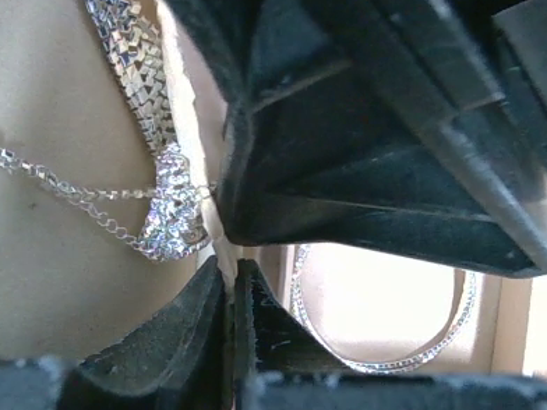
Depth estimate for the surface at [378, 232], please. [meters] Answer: It's about 0.117 m away.
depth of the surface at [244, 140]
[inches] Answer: Looks like 3.2 in.
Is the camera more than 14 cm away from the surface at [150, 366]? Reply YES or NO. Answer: NO
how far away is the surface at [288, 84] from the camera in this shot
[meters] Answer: The camera is 0.064 m from the surface at [288, 84].
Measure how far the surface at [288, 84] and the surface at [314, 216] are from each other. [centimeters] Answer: approx 5.9 cm
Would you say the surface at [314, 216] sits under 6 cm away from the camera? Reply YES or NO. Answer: NO
